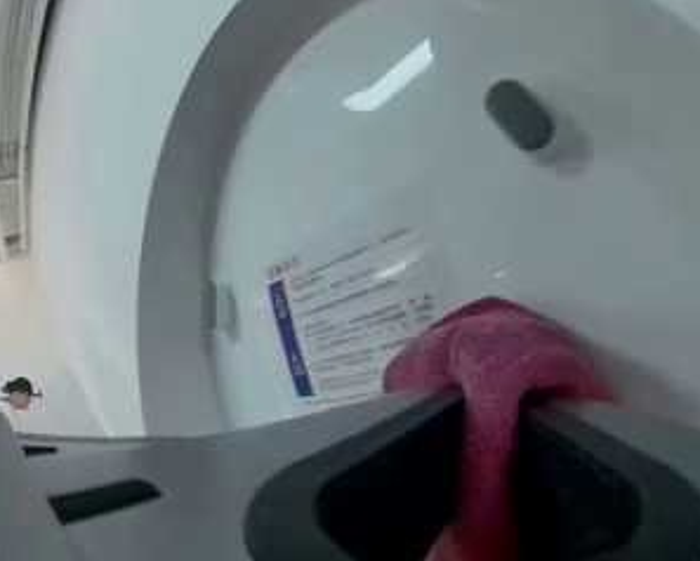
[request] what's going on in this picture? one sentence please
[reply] a gripper is holding a pink cloth up against a shiny white surface that looks like the underside of a toilet lid, with a printed label on it.
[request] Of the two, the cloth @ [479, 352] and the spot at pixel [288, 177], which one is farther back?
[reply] The spot at pixel [288, 177] is further away.
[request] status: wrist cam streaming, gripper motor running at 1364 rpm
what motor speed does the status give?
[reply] 1364 rpm
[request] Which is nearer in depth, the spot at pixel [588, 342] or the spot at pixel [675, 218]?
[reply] The spot at pixel [675, 218] is the nearer one.
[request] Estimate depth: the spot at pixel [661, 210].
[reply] The camera is 0.096 meters from the spot at pixel [661, 210].
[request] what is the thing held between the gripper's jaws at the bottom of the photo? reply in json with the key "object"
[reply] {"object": "pink cloth"}
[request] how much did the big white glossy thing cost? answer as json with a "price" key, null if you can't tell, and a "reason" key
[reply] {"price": null, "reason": "can't tell the cost from a photo"}
